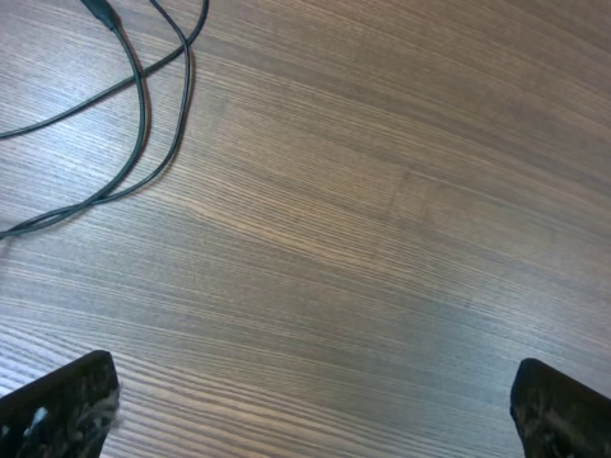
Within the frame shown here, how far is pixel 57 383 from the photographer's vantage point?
3.00 inches

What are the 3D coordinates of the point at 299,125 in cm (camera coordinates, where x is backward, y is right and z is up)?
(-35.2, -0.5, 8.8)

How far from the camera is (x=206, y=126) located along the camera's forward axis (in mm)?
341

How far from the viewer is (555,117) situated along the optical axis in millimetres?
391

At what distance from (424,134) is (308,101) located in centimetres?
10.9

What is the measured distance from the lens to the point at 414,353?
14.71 inches

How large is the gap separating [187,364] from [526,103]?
1.273 ft

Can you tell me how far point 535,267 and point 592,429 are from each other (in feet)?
1.208

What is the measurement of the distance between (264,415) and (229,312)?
95 millimetres

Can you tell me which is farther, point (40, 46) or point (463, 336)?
point (463, 336)

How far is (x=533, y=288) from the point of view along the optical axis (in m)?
0.391

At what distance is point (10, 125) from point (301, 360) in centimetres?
29.5

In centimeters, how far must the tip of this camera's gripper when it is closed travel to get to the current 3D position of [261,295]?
26.0

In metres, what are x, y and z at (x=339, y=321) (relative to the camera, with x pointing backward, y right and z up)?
(-0.362, 0.030, -0.081)

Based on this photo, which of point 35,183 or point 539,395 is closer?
point 539,395

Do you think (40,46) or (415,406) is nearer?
(40,46)

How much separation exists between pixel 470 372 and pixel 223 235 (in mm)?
261

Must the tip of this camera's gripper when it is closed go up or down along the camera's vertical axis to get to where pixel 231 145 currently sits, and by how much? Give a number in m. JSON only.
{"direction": "up", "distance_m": 0.103}

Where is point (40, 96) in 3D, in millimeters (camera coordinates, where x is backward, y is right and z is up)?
(-321, -203, 102)

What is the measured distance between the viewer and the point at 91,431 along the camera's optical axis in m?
0.087

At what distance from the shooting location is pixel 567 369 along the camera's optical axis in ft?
1.312

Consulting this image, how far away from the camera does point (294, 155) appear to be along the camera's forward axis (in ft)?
1.156

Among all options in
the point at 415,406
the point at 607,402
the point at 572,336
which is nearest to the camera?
the point at 607,402

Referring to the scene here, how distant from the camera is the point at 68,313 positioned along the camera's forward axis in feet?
1.075

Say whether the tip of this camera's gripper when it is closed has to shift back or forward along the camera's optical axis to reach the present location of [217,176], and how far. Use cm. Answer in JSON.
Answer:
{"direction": "forward", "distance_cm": 24.8}

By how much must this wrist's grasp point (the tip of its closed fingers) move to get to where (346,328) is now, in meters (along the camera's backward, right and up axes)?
(-0.268, 0.034, -0.054)

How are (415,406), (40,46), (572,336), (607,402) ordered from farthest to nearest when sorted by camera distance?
(572,336), (415,406), (40,46), (607,402)
